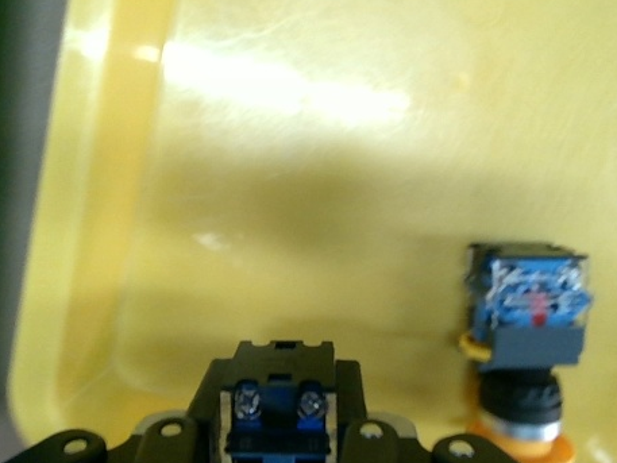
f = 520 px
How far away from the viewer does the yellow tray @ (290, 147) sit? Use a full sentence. Seen from the camera, the yellow tray @ (290, 147) lies at a depth of 19.2 cm.
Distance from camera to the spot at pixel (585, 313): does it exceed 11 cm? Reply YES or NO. YES.
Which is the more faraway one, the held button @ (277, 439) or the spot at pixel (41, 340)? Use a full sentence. Comparing the spot at pixel (41, 340) and the held button @ (277, 439), the more distant object is the spot at pixel (41, 340).
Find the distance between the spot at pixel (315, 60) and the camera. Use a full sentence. In camera coordinates, the spot at pixel (315, 60) has a depth of 18.7 cm.
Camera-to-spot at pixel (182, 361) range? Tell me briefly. The spot at pixel (182, 361) sits 20.6 cm from the camera.
